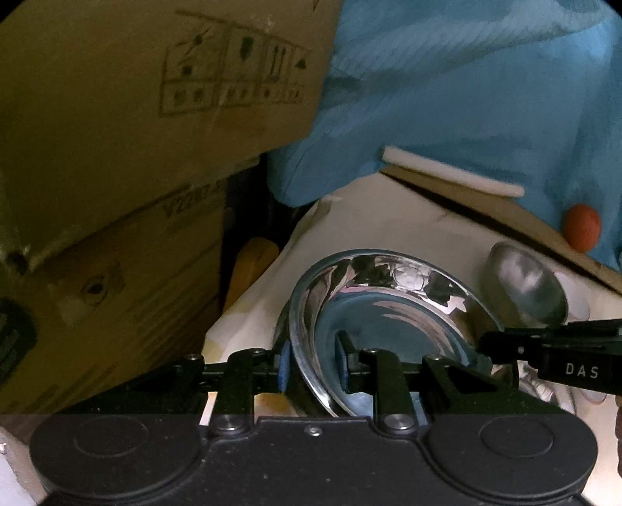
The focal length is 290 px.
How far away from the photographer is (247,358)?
0.320ft

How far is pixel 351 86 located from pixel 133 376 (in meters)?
0.238

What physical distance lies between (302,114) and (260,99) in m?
0.052

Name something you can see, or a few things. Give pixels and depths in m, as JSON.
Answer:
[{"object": "shiny steel bowl", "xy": [389, 322], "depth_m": 0.192}, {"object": "dull metal bowl", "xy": [525, 285], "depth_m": 0.288}, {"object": "cream table", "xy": [389, 218], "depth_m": 0.358}]

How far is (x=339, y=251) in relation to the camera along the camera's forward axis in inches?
11.25

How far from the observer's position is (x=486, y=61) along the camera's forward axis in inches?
9.39

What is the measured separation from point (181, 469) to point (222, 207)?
178mm

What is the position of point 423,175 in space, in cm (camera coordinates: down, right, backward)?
(-12.4, 14.1, -34.0)

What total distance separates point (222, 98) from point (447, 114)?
32.8 centimetres

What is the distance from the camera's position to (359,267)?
0.653ft

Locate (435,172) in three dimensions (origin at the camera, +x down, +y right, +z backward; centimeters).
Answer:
(-12.6, 15.4, -32.9)

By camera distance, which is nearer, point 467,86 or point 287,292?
point 287,292

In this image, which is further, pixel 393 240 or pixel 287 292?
pixel 393 240

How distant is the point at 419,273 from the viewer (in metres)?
0.206

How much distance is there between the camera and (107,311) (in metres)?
0.122

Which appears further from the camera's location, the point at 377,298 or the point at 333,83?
the point at 377,298

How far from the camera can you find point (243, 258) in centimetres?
23.0

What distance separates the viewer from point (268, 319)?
0.681ft
